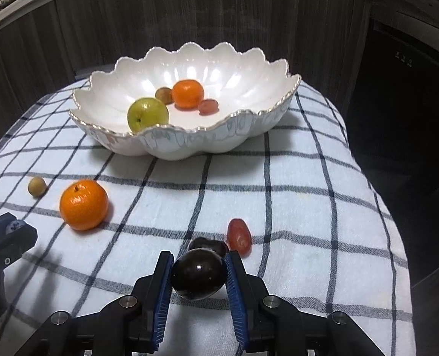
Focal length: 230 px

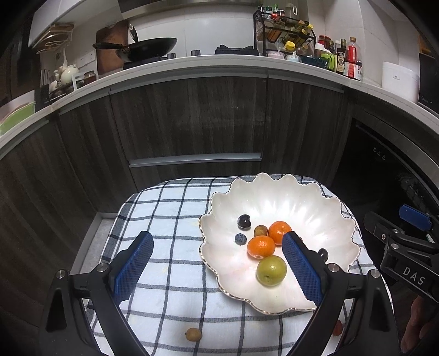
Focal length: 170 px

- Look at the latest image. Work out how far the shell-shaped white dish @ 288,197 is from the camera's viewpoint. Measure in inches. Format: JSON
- {"result_in": 13.7}
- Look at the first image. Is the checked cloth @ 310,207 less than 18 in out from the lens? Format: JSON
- {"result": true}
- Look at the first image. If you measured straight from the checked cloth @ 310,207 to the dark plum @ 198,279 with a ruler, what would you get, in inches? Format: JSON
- {"result_in": 5.3}
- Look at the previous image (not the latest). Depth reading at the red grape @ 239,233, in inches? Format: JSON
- {"result_in": 6.6}
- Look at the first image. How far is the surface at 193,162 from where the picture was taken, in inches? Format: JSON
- {"result_in": 9.5}
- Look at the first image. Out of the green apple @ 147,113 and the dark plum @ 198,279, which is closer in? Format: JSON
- {"result": "dark plum"}
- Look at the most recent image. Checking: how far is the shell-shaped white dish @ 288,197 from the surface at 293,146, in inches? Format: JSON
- {"result_in": 15.8}
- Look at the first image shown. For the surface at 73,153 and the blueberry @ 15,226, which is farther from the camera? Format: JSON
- {"result": "surface at 73,153"}
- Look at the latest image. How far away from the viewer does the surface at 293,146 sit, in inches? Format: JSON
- {"result_in": 25.8}
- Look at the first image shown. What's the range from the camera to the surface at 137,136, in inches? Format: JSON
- {"result_in": 7.0}
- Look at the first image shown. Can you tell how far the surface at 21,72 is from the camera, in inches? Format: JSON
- {"result_in": 25.2}
